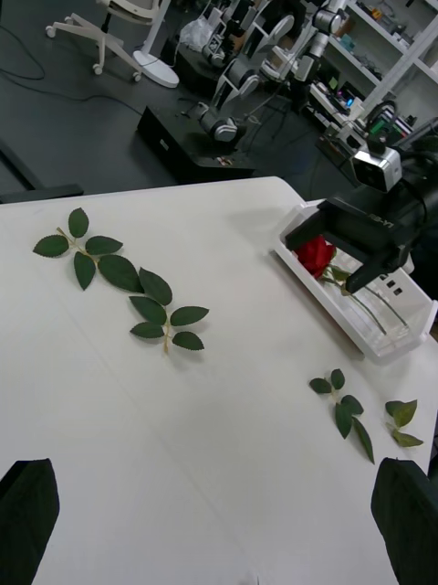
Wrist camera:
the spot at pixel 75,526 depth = 0.311 m
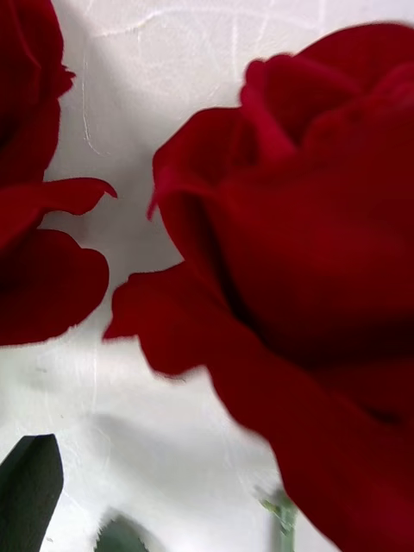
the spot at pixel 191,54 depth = 0.072 m
